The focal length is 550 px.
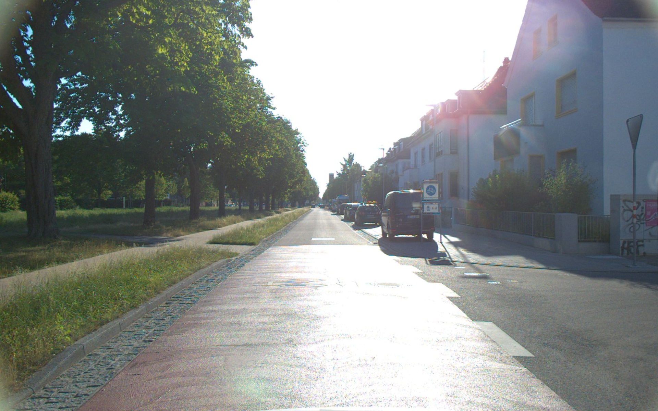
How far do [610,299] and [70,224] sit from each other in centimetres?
2639

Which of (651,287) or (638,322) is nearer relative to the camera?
(638,322)

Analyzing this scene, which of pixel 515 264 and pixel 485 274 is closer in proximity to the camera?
pixel 485 274

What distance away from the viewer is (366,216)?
127 feet

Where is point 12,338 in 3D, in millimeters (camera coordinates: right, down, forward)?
(-3222, 1300, 5541)

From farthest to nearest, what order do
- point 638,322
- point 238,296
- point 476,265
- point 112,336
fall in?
point 476,265, point 238,296, point 638,322, point 112,336

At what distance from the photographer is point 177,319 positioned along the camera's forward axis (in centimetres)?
700

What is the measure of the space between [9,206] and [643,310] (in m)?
61.0

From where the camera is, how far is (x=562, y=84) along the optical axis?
2327 centimetres

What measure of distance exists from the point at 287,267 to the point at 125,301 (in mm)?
4954

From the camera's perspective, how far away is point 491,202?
909 inches

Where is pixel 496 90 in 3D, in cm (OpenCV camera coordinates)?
(1162, -760, 3957)

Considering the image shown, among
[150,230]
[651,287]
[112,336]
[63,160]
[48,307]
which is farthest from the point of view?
[150,230]

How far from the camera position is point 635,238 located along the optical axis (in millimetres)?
15538

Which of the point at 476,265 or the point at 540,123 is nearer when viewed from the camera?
the point at 476,265

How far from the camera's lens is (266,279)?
34.1 ft

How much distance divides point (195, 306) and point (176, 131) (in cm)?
1910

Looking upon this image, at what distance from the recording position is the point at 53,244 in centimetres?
1569

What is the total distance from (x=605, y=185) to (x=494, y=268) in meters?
9.03

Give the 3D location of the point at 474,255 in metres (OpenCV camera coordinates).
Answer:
(4.06, 1.47, 16.04)

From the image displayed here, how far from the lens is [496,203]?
21.6m

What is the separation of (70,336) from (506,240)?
55.5ft

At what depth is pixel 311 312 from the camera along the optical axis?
7394 millimetres
